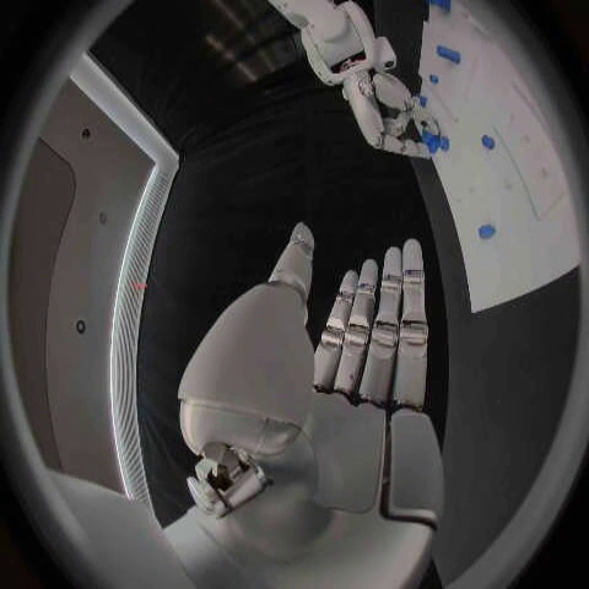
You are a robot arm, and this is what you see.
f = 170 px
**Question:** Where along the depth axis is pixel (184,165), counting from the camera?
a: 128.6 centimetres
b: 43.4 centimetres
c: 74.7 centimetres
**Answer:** a: 128.6 centimetres

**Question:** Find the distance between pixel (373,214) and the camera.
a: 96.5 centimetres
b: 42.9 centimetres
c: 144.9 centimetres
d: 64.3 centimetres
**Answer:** d: 64.3 centimetres

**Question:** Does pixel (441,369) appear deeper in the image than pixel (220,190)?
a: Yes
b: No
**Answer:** b: No

